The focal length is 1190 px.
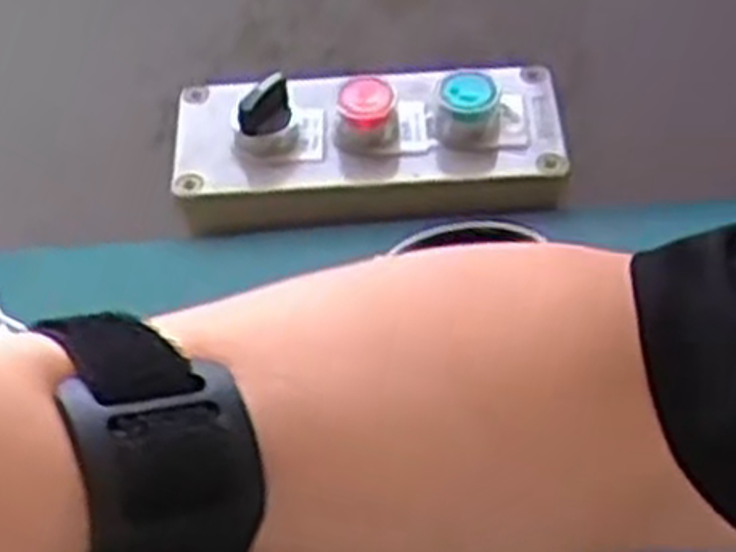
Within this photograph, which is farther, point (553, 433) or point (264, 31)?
point (264, 31)

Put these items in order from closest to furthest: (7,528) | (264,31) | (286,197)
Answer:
1. (7,528)
2. (286,197)
3. (264,31)

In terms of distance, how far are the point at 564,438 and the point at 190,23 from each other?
3.141ft

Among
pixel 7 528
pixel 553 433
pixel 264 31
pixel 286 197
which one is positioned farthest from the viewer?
pixel 264 31

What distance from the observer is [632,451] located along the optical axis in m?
0.274

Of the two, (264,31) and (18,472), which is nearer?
(18,472)

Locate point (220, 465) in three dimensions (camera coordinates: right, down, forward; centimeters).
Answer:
(-2.7, 3.4, 21.5)

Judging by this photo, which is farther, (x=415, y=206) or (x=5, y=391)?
(x=415, y=206)

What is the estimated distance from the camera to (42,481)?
7.94 inches

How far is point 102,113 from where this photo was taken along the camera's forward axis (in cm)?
128.7

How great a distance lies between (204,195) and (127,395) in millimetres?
316

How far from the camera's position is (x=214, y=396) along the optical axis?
0.733 ft

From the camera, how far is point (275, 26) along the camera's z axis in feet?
3.724

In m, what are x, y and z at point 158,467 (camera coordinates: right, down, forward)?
(-0.037, 0.033, 0.207)

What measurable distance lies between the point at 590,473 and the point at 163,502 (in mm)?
107

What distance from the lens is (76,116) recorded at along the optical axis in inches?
51.34

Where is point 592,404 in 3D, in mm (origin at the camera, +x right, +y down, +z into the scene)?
(50, 28, 266)

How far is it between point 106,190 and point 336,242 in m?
0.871

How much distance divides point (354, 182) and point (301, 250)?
1.50 inches

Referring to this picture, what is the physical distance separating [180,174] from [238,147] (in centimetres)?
2.9

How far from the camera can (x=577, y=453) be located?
26.6 cm

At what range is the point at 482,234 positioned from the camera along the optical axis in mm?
521

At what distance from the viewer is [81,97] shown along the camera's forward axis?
4.221 feet
